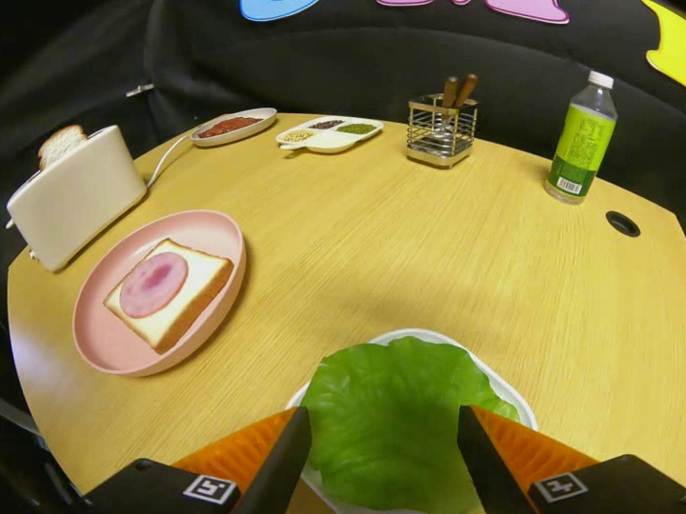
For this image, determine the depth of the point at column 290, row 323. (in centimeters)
Around 23.4cm.

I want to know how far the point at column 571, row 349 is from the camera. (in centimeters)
Around 18.4cm.

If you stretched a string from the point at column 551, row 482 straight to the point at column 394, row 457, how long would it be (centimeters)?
Around 8.6cm.

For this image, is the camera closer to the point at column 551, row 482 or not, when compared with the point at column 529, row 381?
Yes.

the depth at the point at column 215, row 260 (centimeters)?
Around 26.7cm.

